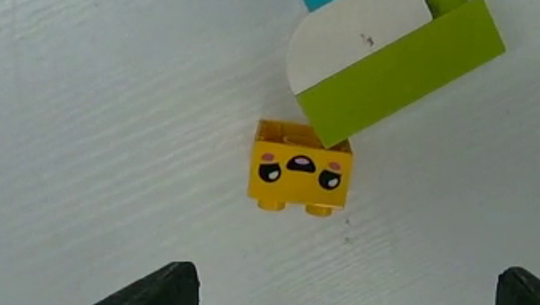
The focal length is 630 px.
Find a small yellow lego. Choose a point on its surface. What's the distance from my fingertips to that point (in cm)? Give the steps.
Where the fingertips would meet: pixel (341, 279), depth ≈ 14.9 cm
Small yellow lego: pixel (295, 169), depth ≈ 19.8 cm
Forward = object depth − fingertip depth = 19.8 − 14.9 = 4.9 cm
Right of the fingertips ≈ -1.6 cm
Down from the fingertips ≈ -2.9 cm
Distance = √(forward² + right² + down²) = √(4.9² + (-1.6)² + (-2.9)²) = 5.9 cm
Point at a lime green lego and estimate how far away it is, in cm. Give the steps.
Location: (459, 40)
Edges: (305, 112), (488, 11)
Apparent span = √((488 − 305)² + (112 − 11)²) = 209 px
True span ≈ 6.3 cm
Depth = focal length × true span ÷ apparent span = 630 × 6.3 ÷ 209 = 19.0 cm
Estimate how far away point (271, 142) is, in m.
0.20
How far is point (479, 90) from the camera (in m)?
0.23
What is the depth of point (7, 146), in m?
0.22
